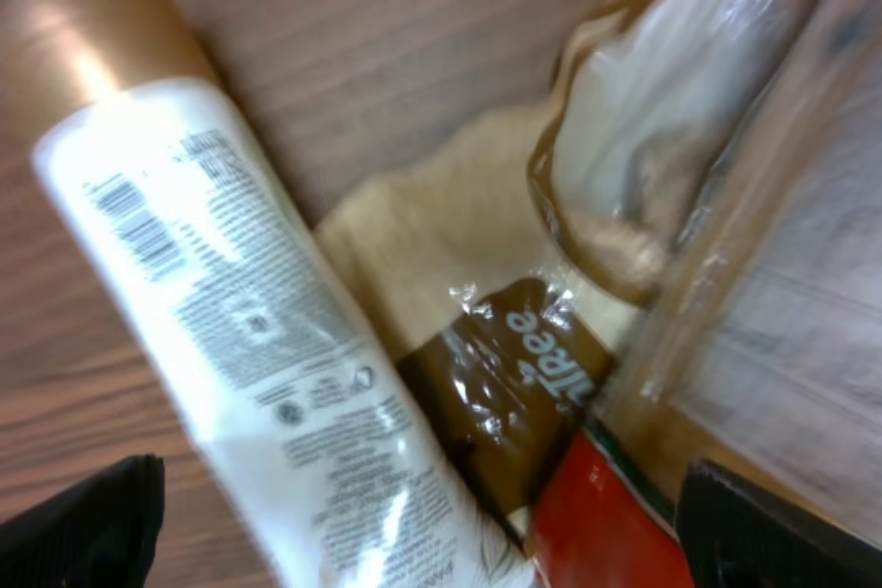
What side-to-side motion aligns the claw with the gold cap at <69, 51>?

left 7.5 cm

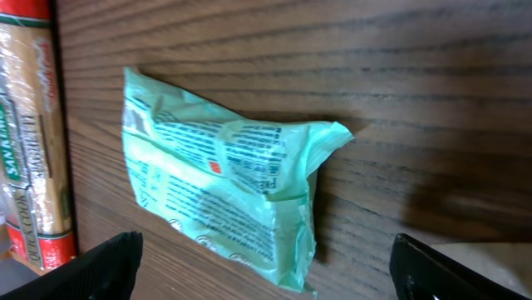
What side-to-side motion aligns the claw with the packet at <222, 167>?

left 1.7 cm

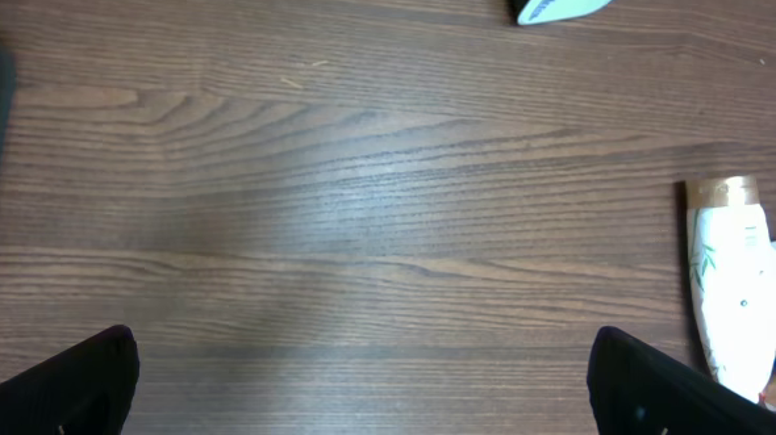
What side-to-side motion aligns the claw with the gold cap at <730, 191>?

right 31.4 cm

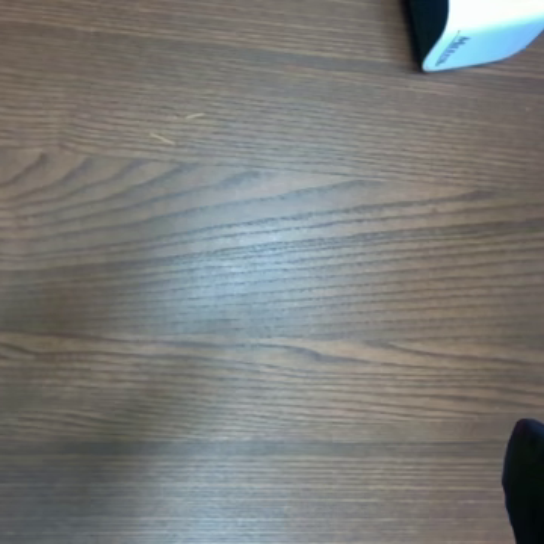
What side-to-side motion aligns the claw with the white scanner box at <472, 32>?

right 15.9 cm

